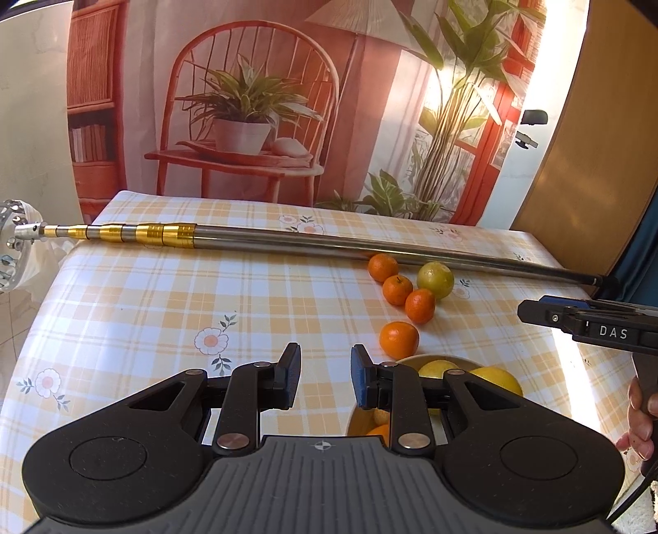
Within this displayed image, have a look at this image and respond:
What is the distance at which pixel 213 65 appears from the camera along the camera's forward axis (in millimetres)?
544

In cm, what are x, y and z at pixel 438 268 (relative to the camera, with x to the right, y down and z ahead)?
(14.0, -1.0, 35.2)

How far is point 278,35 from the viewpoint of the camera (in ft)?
1.679

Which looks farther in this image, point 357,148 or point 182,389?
point 357,148

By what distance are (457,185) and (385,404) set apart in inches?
32.19

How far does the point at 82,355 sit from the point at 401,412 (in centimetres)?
27.6

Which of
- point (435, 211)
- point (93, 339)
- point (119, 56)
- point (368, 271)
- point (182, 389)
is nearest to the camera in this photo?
point (182, 389)

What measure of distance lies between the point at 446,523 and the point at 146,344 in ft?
0.890

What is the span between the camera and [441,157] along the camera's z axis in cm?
72.3

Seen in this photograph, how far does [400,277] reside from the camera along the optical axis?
1.117 ft

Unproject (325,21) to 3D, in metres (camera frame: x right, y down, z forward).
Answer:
(0.006, -0.555, 0.495)

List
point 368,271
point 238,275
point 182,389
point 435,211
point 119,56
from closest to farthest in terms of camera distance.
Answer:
point 182,389 → point 238,275 → point 368,271 → point 119,56 → point 435,211

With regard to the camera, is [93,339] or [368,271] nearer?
[93,339]

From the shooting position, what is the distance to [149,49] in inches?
18.94

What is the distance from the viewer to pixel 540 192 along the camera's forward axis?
0.614 meters

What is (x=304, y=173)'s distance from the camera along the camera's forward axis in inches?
29.56

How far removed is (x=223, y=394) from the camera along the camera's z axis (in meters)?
0.090

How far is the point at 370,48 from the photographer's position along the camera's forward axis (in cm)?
54.3

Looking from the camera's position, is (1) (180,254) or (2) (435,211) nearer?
(1) (180,254)

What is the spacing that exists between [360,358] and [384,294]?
0.230 meters

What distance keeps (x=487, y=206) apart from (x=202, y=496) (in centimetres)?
96.3

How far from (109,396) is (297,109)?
67.2 centimetres

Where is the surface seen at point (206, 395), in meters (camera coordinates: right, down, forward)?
(-0.037, 0.038, 0.088)
